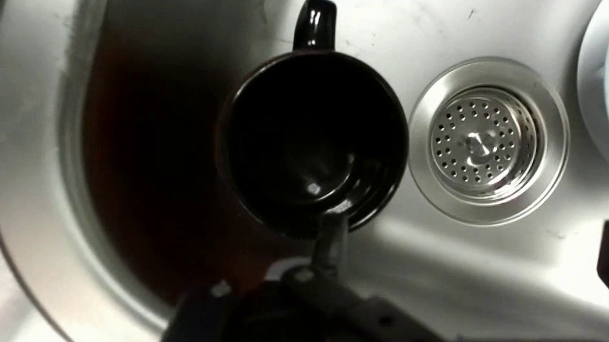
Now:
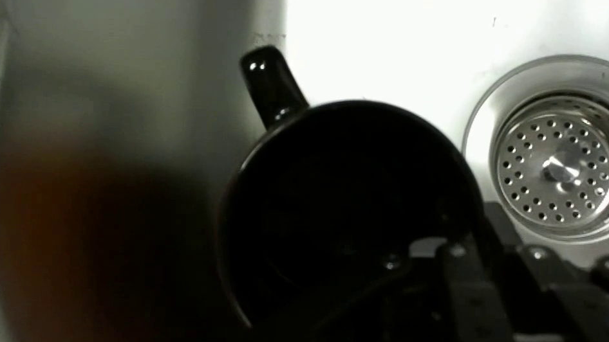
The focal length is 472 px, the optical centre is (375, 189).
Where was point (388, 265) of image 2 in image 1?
on the gripper
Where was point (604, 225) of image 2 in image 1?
[493, 195]
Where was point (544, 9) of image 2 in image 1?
[513, 16]
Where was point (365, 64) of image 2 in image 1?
[360, 9]
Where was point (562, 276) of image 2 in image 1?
on the gripper
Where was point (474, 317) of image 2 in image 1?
on the gripper
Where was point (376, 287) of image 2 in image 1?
on the gripper
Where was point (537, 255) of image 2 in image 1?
on the gripper
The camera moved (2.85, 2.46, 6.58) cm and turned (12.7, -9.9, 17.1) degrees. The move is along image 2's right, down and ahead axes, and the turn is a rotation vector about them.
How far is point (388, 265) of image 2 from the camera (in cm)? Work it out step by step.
Match in image 1: it moves with the camera, so can't triangulate
Estimated depth ≈ 11.7 cm
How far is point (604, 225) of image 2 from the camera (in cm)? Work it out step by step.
Match in image 1: (493, 195)
Lens distortion: small
Without the rotation = (493, 195) rotated by (-12.7, 9.9, -17.1) degrees = (599, 253)
Parallax in y = 253 − 225 = 28 px
Pixels from centre = 253 − 189 = 64 px
Depth = (focal length × move down − pixels from centre × move ahead) / parallax = (472 × 2.46 − 64 × 6.58) / 28 = (1161.12 − 421.12) / 28 = 740 / 28 = 26.4 cm
